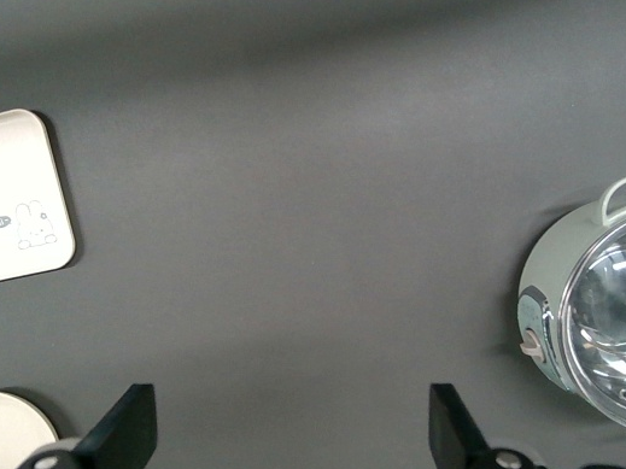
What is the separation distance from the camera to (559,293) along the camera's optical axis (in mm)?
489

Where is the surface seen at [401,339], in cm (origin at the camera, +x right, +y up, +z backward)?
(11.8, -14.1, -62.7)

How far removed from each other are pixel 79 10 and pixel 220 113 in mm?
235

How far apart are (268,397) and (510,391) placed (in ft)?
1.082

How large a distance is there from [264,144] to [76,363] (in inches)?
16.37

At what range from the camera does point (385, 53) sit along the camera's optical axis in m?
0.591

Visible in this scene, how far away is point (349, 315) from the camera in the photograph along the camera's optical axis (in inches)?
24.79

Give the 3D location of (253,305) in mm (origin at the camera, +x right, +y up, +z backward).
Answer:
(-81, -97, -639)

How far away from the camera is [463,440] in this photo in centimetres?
11.5

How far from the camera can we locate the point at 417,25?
584mm

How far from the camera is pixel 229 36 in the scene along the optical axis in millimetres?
605

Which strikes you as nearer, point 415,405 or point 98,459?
point 98,459

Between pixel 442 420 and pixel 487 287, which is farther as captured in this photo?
pixel 487 287

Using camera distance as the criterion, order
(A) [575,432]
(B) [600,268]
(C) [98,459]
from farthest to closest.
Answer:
(A) [575,432]
(B) [600,268]
(C) [98,459]

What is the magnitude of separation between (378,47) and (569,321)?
393mm

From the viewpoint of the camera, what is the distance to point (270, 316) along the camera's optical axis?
0.638 metres

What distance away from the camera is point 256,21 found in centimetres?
60.0

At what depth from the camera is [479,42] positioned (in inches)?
22.84

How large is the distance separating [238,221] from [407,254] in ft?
0.751

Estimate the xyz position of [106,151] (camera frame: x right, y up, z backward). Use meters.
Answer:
(-0.281, 0.113, -0.634)

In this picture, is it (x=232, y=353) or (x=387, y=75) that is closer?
(x=387, y=75)

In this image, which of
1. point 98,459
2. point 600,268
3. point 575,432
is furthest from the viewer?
point 575,432

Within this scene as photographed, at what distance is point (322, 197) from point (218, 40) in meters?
0.245
